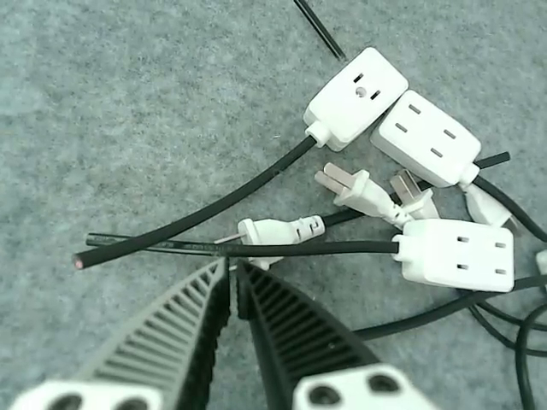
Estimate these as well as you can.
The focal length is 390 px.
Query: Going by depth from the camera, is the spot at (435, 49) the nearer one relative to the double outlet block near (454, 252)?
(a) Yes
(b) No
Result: b
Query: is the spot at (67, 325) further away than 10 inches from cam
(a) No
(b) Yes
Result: a
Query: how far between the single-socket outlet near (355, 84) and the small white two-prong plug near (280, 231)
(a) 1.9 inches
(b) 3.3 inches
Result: b
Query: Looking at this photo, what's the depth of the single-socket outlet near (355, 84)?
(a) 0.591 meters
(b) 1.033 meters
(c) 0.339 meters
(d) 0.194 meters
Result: d
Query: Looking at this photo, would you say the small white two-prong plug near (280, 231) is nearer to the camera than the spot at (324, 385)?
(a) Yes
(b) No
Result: b
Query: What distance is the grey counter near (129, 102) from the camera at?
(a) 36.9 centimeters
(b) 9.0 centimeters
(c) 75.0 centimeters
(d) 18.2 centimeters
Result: d
